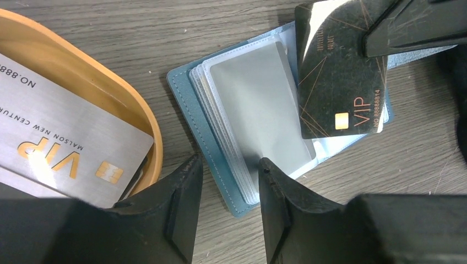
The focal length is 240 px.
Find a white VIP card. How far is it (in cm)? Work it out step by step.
Location: (72, 148)
Opposite edges: (32, 180), (78, 96)
Apparent span = sqrt((78 - 32)^2 + (180 - 96)^2) = 96 px
Actual span: about 4.4 cm
Depth = focal length * actual span / apparent span = 240 * 4.4 / 96 = 11.0 cm
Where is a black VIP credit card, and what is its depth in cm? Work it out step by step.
Location: (341, 76)
Opposite edges: (298, 69), (386, 69)
Apparent span = 386 - 298 = 88 px
Actual span: about 5.3 cm
Depth = focal length * actual span / apparent span = 240 * 5.3 / 88 = 14.5 cm
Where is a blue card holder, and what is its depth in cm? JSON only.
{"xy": [180, 84], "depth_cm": 13.9}
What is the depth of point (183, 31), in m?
0.142
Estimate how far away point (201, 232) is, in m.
0.161
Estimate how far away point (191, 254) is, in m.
0.108
